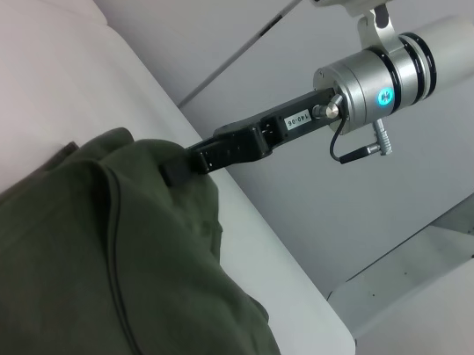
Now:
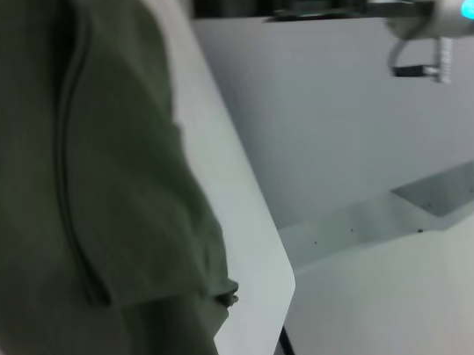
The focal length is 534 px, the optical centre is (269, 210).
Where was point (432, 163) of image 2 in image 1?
[449, 195]
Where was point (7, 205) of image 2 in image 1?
[84, 343]
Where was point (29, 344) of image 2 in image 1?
out of view
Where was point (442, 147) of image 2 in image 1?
[454, 178]
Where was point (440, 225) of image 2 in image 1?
out of view
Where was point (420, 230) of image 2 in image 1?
out of view
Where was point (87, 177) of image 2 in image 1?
[139, 303]
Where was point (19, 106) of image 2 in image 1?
[77, 264]
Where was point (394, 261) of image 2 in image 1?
[458, 293]
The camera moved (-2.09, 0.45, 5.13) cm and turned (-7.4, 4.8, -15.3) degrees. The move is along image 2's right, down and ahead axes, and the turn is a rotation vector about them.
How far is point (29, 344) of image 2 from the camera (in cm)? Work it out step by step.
In image 1: out of view, so can't triangulate
Depth ≈ 21.9 cm
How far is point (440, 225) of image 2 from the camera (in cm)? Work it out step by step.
In image 1: out of view, so can't triangulate
Depth ≈ 199.6 cm
